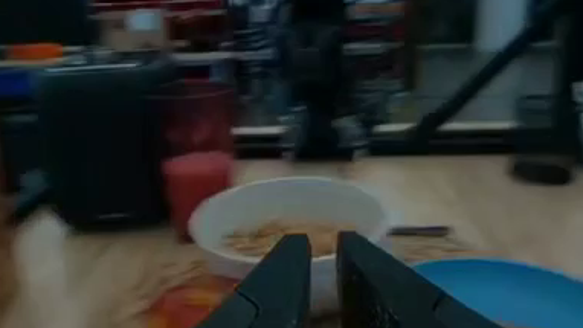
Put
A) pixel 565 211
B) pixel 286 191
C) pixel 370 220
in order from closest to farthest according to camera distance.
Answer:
1. pixel 370 220
2. pixel 286 191
3. pixel 565 211

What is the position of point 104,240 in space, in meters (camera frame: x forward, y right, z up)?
(0.529, -0.202, -0.083)

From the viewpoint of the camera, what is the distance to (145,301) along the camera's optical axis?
404mm

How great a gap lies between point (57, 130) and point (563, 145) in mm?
669

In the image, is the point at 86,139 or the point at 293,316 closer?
the point at 293,316

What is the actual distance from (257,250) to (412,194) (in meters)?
0.300

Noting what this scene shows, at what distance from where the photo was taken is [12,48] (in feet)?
10.452

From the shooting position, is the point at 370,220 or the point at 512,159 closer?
the point at 370,220

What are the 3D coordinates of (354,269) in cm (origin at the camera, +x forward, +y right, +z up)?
(8.8, 1.1, -1.9)

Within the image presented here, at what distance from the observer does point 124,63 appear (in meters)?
0.534

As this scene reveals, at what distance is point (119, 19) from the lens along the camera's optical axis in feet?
9.362

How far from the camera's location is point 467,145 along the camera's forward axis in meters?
0.767

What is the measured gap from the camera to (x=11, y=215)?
56.7 cm

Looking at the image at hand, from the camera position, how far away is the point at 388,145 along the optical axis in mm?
769

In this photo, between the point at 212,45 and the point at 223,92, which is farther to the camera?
the point at 212,45

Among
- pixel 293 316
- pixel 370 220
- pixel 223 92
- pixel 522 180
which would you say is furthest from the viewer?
pixel 522 180

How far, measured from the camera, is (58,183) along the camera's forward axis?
53.1 centimetres

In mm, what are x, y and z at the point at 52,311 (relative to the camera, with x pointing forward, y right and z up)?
(408, -201, -124)

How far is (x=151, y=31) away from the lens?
288.0cm

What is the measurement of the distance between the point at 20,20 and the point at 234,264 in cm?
477.5

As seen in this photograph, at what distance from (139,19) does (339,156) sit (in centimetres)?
245.2

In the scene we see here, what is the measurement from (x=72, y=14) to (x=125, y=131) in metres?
4.391

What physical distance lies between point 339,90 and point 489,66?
0.220 meters
